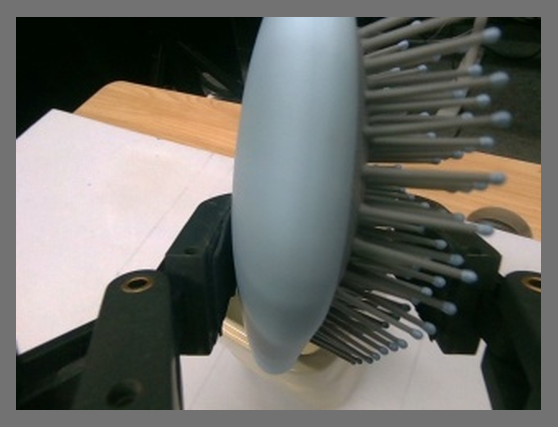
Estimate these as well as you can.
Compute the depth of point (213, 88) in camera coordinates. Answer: Approximately 148.8 cm.
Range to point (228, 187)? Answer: Approximately 34.3 cm.
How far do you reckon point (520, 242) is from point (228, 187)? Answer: Approximately 24.5 cm.
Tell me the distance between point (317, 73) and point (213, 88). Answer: Approximately 153.9 cm.
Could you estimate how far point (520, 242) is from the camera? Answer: Approximately 25.4 cm.
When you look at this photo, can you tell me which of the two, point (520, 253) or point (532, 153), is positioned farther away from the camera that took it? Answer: Point (532, 153).
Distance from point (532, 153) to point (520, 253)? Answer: Approximately 111.1 cm.
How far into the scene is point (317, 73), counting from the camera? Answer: Approximately 5.8 cm.
